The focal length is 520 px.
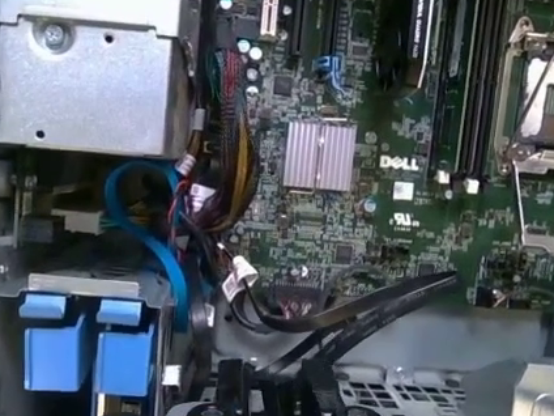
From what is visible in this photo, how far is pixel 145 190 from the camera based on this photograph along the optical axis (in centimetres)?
28.0

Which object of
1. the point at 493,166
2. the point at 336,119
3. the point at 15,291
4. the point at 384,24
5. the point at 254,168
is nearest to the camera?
the point at 15,291

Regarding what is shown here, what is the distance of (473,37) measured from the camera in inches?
13.17

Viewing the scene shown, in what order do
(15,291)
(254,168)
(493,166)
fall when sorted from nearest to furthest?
(15,291) < (254,168) < (493,166)

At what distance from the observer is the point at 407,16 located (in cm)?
27.4

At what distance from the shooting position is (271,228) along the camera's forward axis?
34.2 cm

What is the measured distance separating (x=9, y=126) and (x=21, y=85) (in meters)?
0.015

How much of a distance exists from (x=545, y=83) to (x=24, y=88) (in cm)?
31.9

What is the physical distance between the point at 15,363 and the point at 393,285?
0.235 meters

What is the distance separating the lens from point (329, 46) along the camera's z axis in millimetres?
327

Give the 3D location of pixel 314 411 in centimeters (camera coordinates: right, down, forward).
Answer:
(0.9, 5.0, 12.8)

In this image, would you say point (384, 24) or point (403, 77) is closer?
point (403, 77)

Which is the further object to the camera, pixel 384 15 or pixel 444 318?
pixel 444 318

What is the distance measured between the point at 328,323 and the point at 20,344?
0.188 m

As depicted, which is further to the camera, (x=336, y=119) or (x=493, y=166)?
(x=493, y=166)

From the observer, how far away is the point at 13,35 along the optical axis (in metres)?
0.177

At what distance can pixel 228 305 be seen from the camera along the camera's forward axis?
35.0 centimetres

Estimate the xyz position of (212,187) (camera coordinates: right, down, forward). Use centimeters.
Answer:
(-3.9, -1.2, 30.6)

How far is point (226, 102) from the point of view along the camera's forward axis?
0.258 metres

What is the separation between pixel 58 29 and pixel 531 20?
0.300m

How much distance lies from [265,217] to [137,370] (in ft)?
0.517

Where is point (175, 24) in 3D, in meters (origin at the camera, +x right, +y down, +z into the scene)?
(-0.036, -0.066, 0.183)

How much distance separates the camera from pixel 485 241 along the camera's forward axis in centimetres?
36.2
